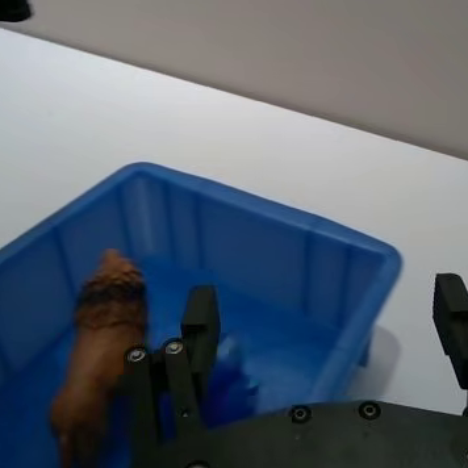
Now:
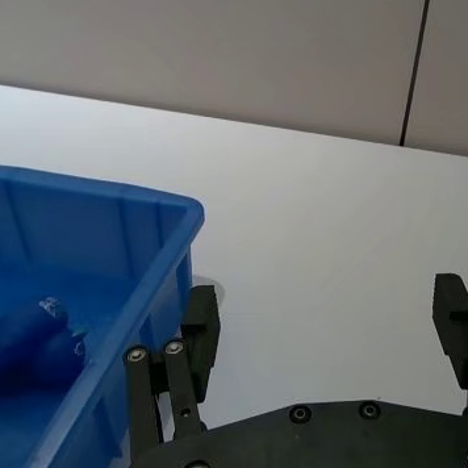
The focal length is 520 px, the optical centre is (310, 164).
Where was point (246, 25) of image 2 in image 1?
[442, 45]
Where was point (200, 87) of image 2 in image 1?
[379, 105]
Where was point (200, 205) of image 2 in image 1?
[399, 256]
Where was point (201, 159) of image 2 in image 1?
[376, 185]
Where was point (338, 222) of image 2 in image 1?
out of view
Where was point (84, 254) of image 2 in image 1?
[260, 280]
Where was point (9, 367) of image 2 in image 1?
hidden
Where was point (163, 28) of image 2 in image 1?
[351, 40]
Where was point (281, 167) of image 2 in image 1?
[464, 207]
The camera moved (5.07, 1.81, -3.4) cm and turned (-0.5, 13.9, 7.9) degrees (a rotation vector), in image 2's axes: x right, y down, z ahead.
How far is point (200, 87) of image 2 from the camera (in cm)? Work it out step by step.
Same point in image 1: (379, 105)
Lens distortion: small
With the camera's turn undone = (379, 105) rotated by (0.5, -13.9, -7.9) degrees = (244, 100)
Parallax in x = 244 − 200 = 44 px
Pixels from centre = 244 − 310 = -66 px
Depth = (focal length × move right − pixels from centre × move ahead) ÷ parallax = (520 × 5.07 − (-66) × (-3.4)) ÷ 44 = (2636.4 − 224.4) ÷ 44 = 2412 ÷ 44 = 54.8 cm
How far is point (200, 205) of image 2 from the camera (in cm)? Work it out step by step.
Same point in image 1: (399, 256)
Lens distortion: small
With the camera's turn undone = (399, 256) rotated by (0.5, -13.9, -7.9) degrees = (284, 246)
Parallax in x = 284 − 200 = 84 px
Pixels from centre = 284 − 310 = -26 px
Depth = (focal length × move right − pixels from centre × move ahead) ÷ parallax = (520 × 5.07 − (-26) × (-3.4)) ÷ 84 = (2636.4 − 88.4) ÷ 84 = 2548 ÷ 84 = 30.3 cm
